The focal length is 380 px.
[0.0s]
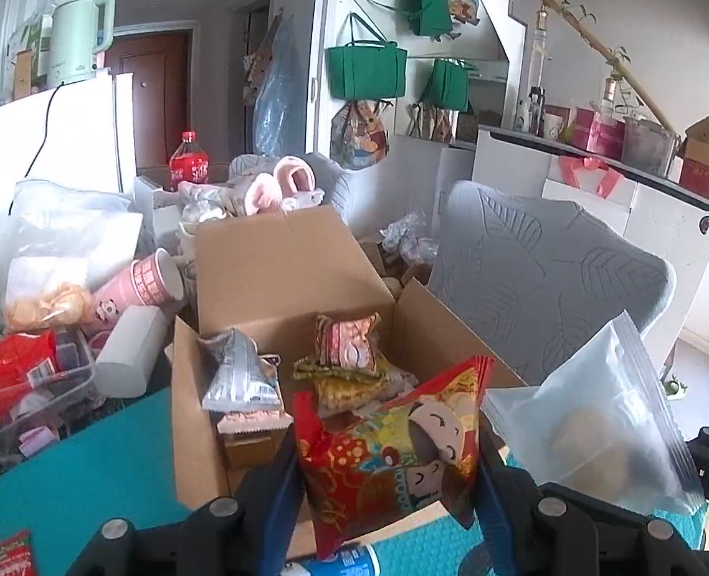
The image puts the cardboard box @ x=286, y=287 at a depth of 45.5 cm.
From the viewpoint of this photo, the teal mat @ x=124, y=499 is 27.9 cm away.
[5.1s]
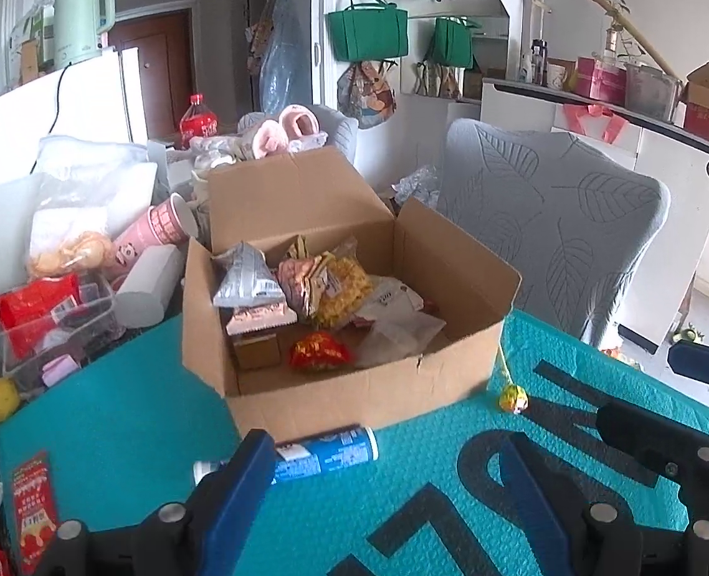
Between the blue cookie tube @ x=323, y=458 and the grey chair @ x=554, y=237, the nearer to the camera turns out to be the blue cookie tube.
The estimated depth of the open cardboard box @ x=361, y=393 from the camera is 27.5 cm.
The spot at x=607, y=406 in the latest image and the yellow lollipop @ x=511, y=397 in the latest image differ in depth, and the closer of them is the spot at x=607, y=406 in the latest image.
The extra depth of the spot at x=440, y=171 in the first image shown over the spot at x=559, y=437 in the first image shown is 193.3 cm.
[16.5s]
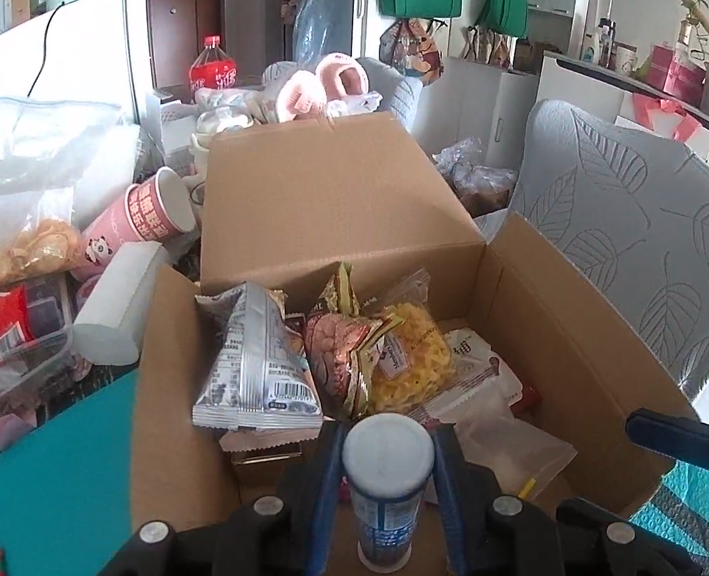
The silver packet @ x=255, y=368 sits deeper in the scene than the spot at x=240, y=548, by 12.8 cm.
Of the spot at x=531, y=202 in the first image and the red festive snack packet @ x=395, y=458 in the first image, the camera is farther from the spot at x=531, y=202 in the first image.
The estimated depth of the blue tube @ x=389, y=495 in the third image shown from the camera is 8.6 cm.
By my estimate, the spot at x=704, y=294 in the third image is 33.2 cm from the camera.
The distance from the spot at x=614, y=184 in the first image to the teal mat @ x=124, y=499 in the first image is 168.8 cm.
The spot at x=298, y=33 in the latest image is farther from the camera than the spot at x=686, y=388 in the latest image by 140.0 cm.
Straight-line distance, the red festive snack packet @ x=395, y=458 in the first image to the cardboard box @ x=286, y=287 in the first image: 38.3 cm.
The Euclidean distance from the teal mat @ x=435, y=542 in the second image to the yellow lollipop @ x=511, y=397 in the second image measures 14.8 cm.
